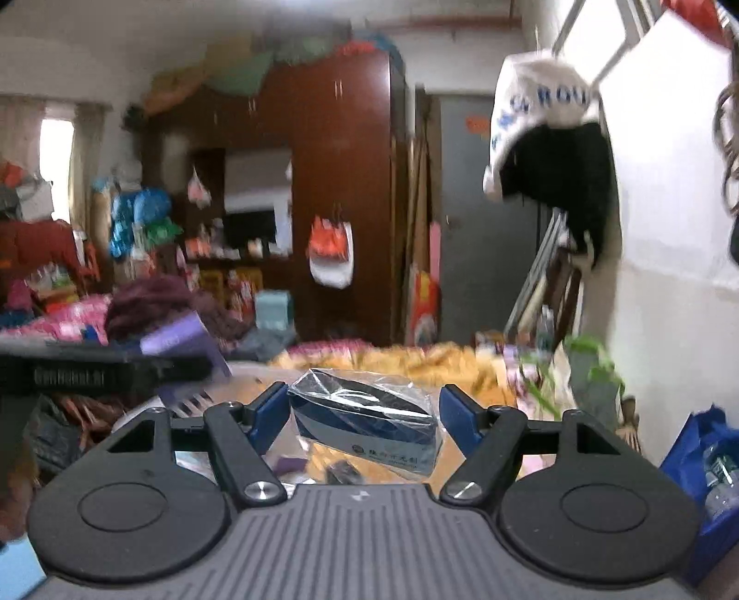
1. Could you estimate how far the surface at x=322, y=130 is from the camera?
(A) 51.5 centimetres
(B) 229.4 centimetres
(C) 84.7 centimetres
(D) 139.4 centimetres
(B)
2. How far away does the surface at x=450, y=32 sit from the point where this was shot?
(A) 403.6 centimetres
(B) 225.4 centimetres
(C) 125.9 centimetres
(B)
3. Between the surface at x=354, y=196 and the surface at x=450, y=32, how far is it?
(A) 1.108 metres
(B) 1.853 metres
(B)
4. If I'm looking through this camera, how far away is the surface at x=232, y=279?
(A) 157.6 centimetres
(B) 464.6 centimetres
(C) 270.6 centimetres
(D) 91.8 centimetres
(C)
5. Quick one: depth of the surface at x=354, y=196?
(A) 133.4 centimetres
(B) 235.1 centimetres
(B)
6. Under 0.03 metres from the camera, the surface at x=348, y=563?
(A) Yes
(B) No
(B)
